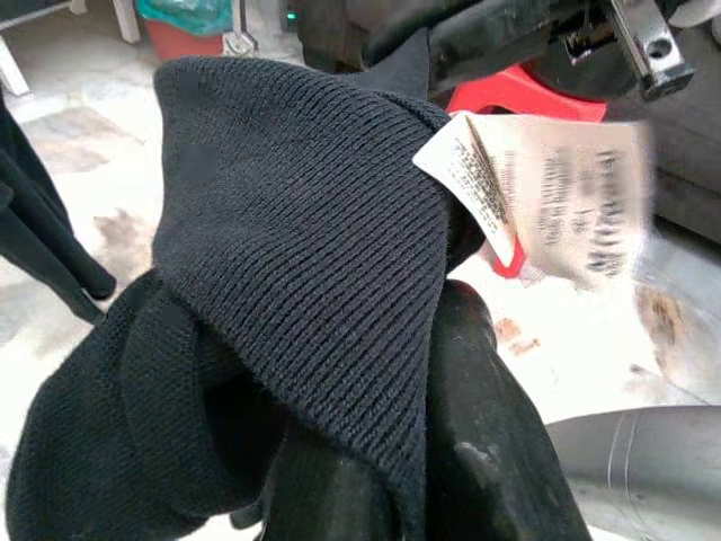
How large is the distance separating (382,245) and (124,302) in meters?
0.054

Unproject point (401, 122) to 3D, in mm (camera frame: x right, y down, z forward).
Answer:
(6, -25, 76)

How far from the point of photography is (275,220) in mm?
71

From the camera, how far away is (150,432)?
7.5cm

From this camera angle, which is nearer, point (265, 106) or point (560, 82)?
point (265, 106)

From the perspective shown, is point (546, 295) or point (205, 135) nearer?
point (205, 135)

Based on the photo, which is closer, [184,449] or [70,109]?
[184,449]

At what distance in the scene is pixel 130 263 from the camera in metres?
0.893

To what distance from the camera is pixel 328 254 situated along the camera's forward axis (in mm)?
65

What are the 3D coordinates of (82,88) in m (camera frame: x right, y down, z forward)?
(-0.643, -0.415, 1.018)

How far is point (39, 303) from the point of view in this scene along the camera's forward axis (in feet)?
2.783

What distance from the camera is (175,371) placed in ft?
0.234

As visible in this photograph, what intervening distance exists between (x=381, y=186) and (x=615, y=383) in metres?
0.982

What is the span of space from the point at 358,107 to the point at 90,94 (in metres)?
1.186

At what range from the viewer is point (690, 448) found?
291mm

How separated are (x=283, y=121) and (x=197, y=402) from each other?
4.9 centimetres

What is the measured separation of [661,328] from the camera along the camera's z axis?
94.1cm
